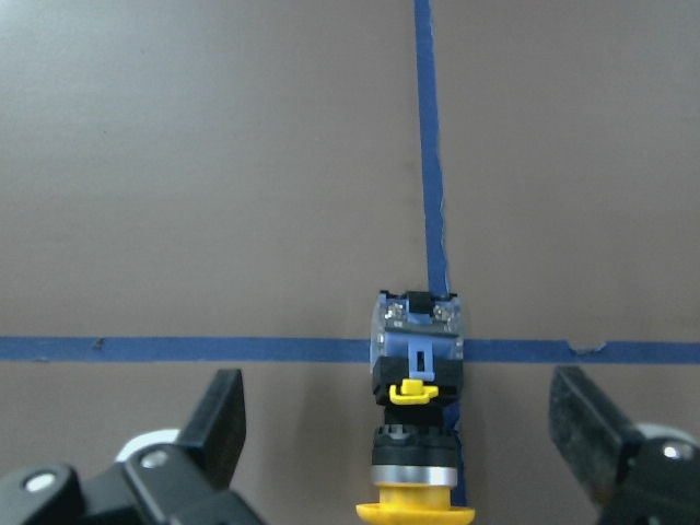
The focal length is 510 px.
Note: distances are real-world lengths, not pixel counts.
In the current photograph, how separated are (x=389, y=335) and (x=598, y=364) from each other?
9.9cm

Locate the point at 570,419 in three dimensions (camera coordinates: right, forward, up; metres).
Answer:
(0.054, 0.131, -0.041)

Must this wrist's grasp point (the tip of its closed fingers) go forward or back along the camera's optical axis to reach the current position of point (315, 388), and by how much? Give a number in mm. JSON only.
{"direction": "forward", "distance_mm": 44}

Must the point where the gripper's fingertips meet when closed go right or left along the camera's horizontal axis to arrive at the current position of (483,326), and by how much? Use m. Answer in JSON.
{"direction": "right", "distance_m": 0.042}

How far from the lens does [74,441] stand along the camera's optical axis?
0.620ft

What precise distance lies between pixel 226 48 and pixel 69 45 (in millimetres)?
80

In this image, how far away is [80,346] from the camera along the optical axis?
20.3 centimetres

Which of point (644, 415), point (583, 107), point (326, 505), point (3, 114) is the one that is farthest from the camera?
point (583, 107)

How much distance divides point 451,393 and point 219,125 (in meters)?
0.17

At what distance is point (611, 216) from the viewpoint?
0.24 metres

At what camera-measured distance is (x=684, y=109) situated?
0.899 feet

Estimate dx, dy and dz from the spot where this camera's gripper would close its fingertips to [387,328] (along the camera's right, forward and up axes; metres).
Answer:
(-0.001, 0.019, 0.015)

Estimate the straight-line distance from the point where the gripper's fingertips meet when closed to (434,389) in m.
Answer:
0.02

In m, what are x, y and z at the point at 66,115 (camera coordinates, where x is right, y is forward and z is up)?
(-0.140, 0.244, 0.070)

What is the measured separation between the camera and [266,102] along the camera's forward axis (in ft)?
0.84

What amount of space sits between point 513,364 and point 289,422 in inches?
3.71

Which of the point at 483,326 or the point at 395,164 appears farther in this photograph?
the point at 395,164

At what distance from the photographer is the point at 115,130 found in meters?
0.24

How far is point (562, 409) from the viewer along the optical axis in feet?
0.45

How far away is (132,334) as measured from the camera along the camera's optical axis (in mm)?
206

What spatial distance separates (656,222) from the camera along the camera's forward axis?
24.5 centimetres

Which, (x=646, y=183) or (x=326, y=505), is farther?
(x=646, y=183)

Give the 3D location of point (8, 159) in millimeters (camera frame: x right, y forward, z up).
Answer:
(-160, 233, 47)

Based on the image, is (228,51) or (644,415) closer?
(644,415)

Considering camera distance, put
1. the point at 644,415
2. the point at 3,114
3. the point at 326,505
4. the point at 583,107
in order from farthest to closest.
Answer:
the point at 583,107 → the point at 3,114 → the point at 644,415 → the point at 326,505

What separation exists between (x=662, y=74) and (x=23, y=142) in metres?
0.33

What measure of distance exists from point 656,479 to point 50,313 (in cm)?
21.3
